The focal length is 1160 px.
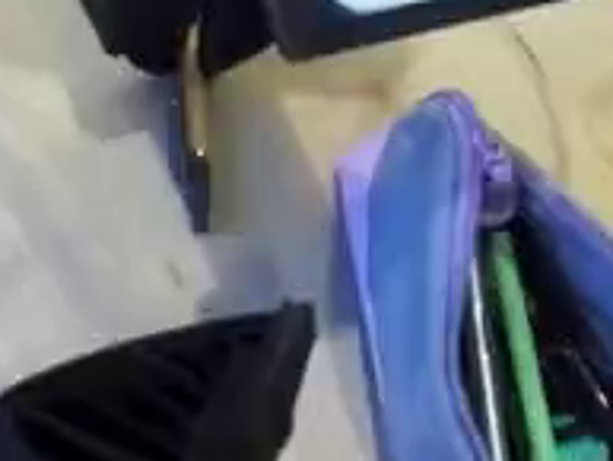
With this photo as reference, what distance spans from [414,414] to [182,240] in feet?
0.41

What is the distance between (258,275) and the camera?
49.6 cm

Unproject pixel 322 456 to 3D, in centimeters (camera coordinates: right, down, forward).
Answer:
(0.7, 9.0, 47.3)

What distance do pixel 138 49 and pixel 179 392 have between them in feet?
1.06

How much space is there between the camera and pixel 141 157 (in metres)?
0.51

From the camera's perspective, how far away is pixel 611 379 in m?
0.46

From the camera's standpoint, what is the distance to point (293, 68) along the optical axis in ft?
1.77

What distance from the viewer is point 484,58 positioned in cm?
56.6

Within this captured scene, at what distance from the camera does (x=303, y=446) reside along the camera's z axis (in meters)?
0.47

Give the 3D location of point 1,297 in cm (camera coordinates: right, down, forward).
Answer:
(-11.0, 2.5, 47.0)

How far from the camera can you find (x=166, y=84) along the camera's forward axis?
1.707ft

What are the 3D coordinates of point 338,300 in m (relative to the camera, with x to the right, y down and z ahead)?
(0.014, 0.030, 0.500)

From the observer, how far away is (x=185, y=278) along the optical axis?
48.9 cm

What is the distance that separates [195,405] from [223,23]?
0.33 m

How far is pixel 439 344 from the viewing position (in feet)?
1.33

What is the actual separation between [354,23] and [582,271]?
0.18 m
